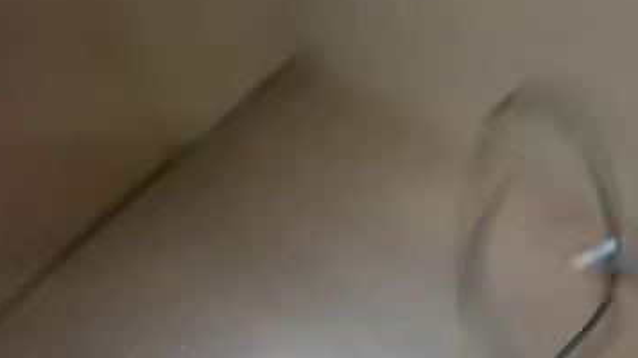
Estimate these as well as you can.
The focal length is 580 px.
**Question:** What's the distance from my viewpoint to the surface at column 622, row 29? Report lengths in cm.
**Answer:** 21.8 cm

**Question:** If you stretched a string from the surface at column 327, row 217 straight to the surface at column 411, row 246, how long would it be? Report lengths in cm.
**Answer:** 5.7 cm

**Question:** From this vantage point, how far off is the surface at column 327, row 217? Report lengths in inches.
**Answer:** 14.7 in

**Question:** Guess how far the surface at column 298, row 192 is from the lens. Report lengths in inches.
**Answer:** 15.2 in

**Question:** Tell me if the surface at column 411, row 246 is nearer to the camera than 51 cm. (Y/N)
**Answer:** Y

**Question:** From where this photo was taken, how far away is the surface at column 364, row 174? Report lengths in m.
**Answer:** 0.385 m

